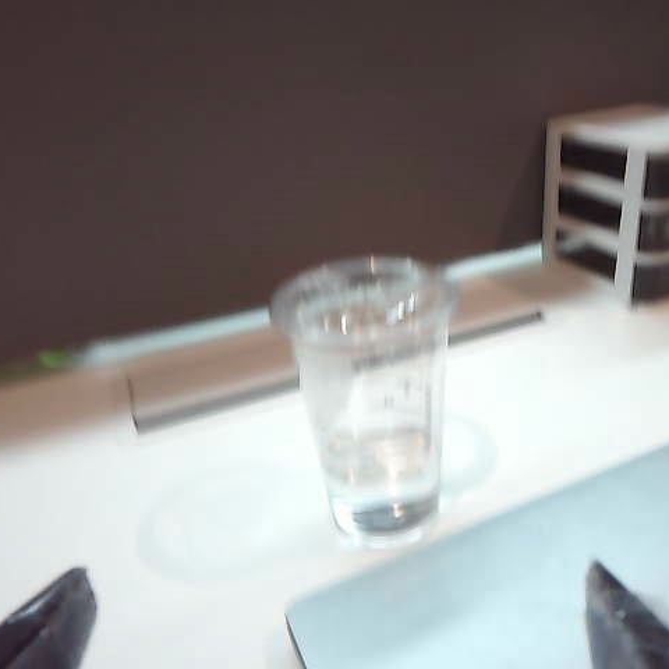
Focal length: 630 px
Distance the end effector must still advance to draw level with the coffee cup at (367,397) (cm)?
about 18.4 cm
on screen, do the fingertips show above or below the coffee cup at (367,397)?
below
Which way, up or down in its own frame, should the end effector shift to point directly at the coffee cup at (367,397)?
down
